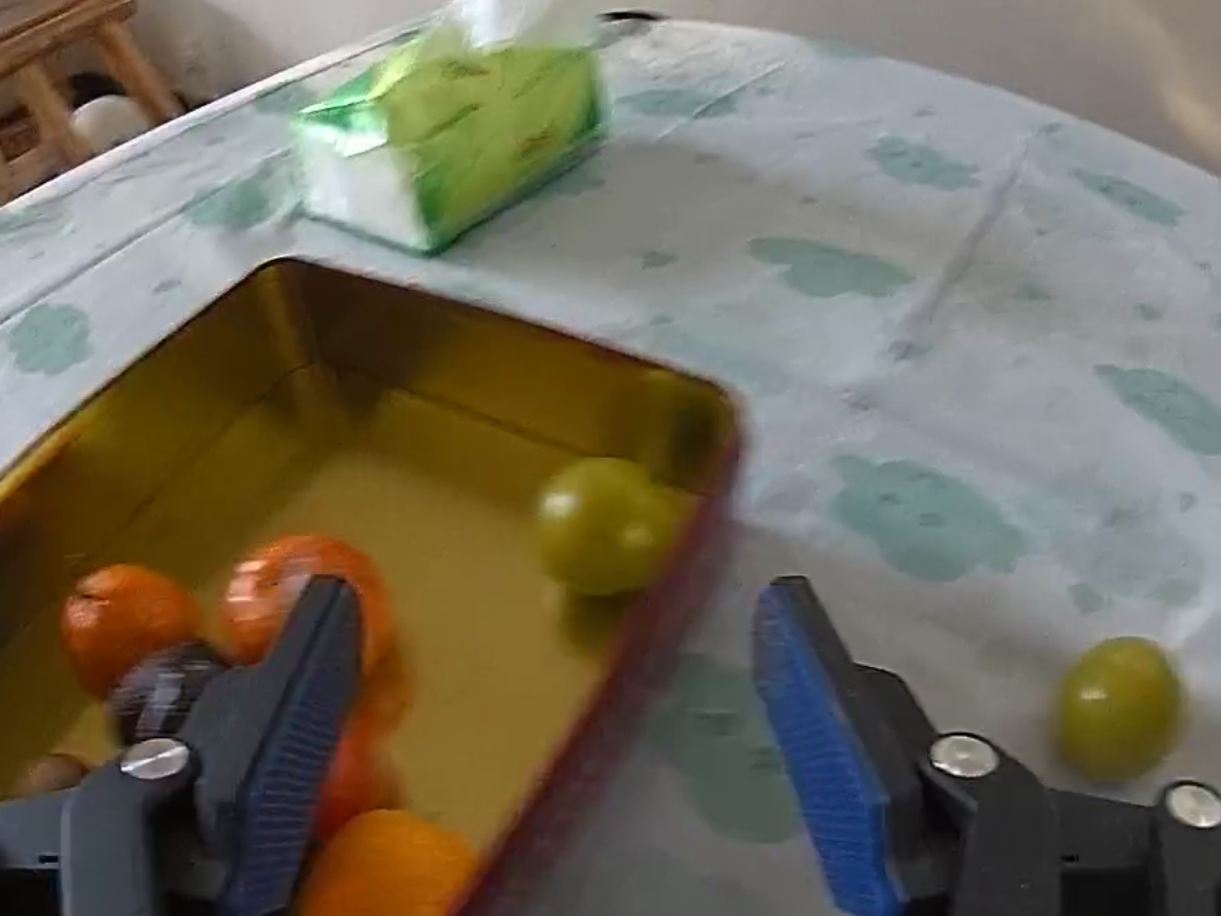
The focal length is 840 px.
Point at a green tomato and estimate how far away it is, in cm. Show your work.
Position in the image: (605, 522)
Endpoints: (563, 590), (640, 471)
Size in pixels = √((640 − 563)² + (590 − 471)²) = 142 px
True size ≈ 3.7 cm
Depth = focal length × true size ÷ size in pixels = 840 × 3.7 ÷ 142 = 21.9 cm
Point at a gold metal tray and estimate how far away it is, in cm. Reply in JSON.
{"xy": [342, 350], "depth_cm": 29.6}
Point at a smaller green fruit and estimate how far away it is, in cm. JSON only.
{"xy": [1117, 708], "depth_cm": 15.4}
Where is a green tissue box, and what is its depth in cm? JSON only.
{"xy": [460, 131], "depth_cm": 35.5}
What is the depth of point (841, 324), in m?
0.309
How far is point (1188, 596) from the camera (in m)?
0.200
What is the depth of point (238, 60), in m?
1.716
